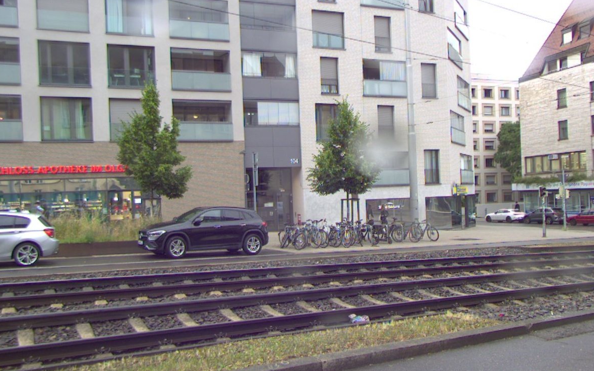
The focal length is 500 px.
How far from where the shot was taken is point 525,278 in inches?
417

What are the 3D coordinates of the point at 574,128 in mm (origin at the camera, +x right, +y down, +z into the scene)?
(27541, -5430, 49910)

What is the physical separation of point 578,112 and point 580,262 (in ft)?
143

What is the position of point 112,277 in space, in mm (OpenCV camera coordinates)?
(-3602, 1731, 9604)

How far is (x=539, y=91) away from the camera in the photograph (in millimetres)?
53721

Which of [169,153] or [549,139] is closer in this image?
[169,153]

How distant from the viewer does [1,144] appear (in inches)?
996

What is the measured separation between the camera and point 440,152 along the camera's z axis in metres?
34.8

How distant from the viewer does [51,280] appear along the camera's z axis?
356 inches

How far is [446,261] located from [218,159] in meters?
18.1

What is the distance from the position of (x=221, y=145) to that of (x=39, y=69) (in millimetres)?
10293

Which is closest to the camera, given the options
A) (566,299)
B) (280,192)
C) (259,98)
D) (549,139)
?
(566,299)

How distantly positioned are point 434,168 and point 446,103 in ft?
15.1

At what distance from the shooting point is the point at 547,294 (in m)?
8.54

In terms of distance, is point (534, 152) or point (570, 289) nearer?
point (570, 289)

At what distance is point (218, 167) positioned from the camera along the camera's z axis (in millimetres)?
29311

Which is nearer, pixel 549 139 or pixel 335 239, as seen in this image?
pixel 335 239

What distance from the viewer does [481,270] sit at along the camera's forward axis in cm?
1207

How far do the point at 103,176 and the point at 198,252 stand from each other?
1317 centimetres

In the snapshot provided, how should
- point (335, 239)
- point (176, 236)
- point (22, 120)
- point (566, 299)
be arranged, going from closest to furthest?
point (566, 299), point (176, 236), point (335, 239), point (22, 120)

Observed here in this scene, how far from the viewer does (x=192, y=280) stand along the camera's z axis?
393 inches

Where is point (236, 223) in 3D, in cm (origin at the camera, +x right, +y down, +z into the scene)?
(-210, 127, 1717)

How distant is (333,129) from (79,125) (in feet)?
45.6
